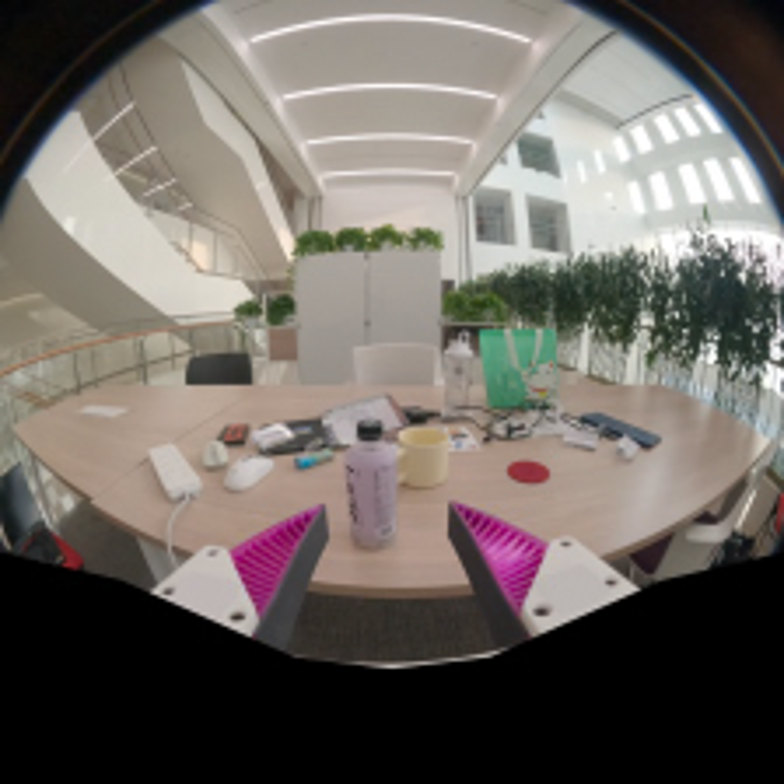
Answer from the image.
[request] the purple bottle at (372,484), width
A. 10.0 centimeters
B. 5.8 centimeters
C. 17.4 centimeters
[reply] B
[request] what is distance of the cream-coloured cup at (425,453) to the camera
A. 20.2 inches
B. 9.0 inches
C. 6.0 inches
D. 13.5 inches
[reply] A
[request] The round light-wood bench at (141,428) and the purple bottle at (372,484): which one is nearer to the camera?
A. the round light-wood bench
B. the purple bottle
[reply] B
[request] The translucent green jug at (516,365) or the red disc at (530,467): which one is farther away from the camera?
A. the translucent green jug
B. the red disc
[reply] A
